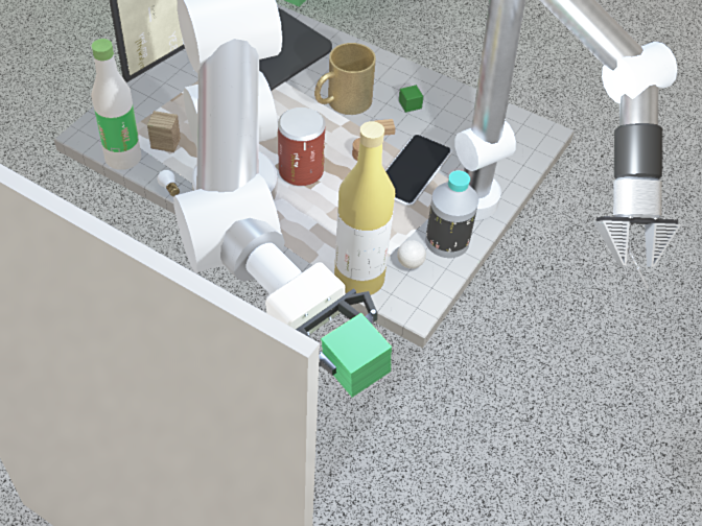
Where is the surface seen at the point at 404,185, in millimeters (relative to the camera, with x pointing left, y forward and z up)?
(-86, 1577, 125)

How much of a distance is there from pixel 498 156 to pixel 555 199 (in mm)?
1347

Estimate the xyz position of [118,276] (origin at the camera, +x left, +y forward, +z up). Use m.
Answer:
(0.253, 1.056, -0.014)

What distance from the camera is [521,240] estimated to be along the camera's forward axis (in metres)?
2.655

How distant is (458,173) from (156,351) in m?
0.526

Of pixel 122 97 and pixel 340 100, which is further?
pixel 340 100

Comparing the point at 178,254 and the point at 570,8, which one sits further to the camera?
the point at 178,254

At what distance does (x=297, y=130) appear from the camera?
1498 mm

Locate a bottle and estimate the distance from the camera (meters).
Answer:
(365, 217), 1.305 meters

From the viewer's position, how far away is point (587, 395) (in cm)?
236.2

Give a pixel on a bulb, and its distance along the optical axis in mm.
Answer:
(168, 182), 1539 mm

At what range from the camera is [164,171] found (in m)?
1.546

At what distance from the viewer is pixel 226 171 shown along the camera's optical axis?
4.006 feet

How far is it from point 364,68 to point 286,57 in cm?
15.7

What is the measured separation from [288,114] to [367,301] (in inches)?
18.24

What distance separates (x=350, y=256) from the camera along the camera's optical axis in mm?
1375

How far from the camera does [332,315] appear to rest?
46.88 inches

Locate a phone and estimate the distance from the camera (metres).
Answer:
(416,168), 1.601 metres

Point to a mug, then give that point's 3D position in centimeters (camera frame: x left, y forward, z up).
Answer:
(348, 85), at (0.4, 163.4, 29.7)

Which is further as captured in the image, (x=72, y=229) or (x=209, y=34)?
(x=209, y=34)

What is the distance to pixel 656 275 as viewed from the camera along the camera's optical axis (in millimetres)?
2602
